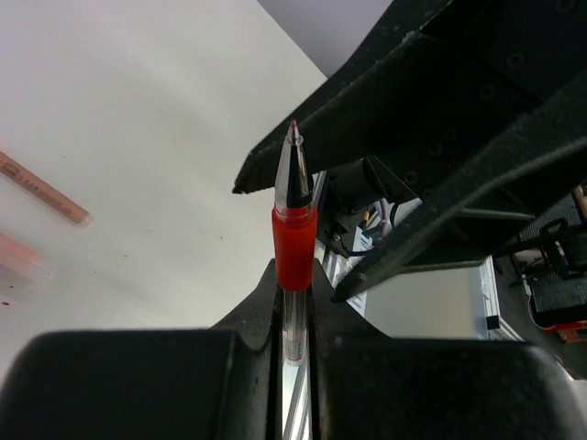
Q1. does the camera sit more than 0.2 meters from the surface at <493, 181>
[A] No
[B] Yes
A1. [A]

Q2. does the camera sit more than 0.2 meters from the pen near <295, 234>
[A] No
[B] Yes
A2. [A]

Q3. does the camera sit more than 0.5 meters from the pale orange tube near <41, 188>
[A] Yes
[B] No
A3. [B]

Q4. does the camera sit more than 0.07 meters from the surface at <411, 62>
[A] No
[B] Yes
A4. [B]

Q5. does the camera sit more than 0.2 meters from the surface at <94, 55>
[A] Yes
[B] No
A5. [A]

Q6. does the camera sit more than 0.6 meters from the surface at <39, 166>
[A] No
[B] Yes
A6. [A]

